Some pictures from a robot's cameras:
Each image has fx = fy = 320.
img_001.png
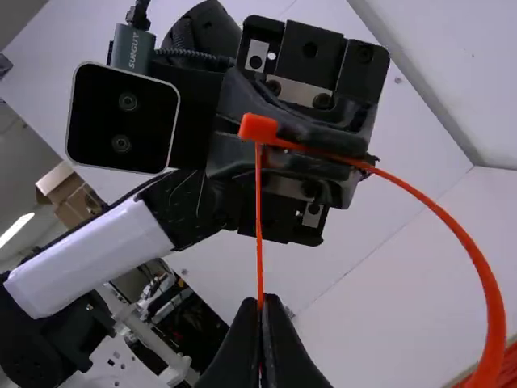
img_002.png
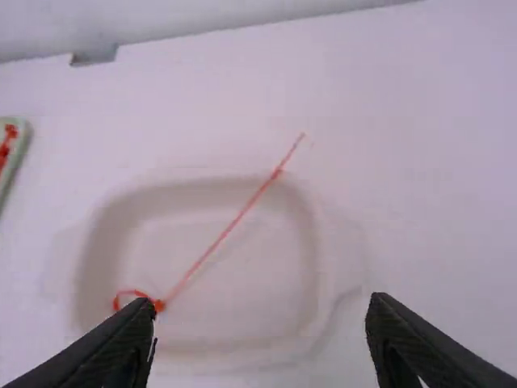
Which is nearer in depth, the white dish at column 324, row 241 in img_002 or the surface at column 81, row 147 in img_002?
the white dish at column 324, row 241 in img_002

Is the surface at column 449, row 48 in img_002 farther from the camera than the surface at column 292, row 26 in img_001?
yes

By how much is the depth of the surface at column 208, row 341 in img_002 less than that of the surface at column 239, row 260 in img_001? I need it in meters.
0.609 metres

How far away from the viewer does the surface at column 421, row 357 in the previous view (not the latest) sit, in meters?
approximately 0.500 metres

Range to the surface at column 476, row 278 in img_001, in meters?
approximately 0.542 metres

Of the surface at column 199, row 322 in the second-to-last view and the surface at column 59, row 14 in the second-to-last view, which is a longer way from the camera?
the surface at column 199, row 322 in the second-to-last view

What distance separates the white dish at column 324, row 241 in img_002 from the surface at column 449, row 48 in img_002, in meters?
approximately 0.289 metres

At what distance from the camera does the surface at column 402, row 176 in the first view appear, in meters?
approximately 0.816 metres

